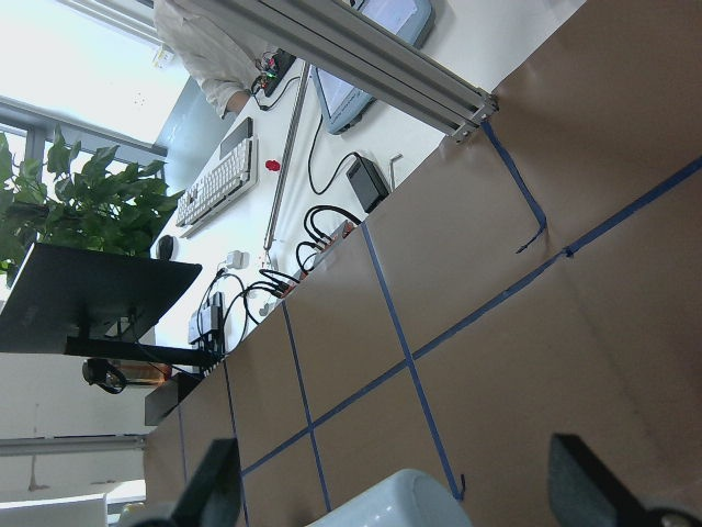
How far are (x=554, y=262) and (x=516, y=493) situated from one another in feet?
0.809

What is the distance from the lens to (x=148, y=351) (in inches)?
47.01

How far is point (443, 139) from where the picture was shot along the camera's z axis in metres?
0.692

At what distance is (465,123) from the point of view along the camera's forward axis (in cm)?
63.6

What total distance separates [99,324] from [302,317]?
56.6cm

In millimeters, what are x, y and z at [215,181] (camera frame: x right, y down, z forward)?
(-371, -220, 1375)

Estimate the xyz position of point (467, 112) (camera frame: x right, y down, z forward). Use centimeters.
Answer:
(14.0, -18.5, 62.5)

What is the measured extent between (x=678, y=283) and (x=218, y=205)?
113.8 cm

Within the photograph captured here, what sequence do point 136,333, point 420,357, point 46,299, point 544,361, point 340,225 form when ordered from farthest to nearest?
point 136,333 → point 46,299 → point 340,225 → point 420,357 → point 544,361

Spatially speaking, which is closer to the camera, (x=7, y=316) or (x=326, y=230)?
(x=326, y=230)

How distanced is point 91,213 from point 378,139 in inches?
93.83

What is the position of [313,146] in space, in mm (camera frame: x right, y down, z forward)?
(-85, -248, 1084)

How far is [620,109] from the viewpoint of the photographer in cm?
51.9

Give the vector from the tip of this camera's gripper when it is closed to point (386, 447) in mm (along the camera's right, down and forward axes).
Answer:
(33, 189, 523)

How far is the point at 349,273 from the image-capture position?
80.5 cm

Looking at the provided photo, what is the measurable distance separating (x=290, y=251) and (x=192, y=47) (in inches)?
34.58

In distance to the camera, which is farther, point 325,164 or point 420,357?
point 325,164

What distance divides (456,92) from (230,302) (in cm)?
81.9

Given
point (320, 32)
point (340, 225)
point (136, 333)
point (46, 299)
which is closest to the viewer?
point (320, 32)

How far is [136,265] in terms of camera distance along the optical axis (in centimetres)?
101.2

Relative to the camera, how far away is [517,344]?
563 millimetres

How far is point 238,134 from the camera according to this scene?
1.359 m

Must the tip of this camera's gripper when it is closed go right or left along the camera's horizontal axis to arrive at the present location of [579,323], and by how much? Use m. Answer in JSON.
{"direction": "right", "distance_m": 0.216}

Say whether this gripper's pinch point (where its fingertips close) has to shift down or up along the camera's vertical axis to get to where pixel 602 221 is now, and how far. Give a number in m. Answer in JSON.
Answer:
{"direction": "up", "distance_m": 0.100}

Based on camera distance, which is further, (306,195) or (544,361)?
(306,195)

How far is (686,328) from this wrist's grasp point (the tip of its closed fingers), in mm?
396

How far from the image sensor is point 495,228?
2.002ft
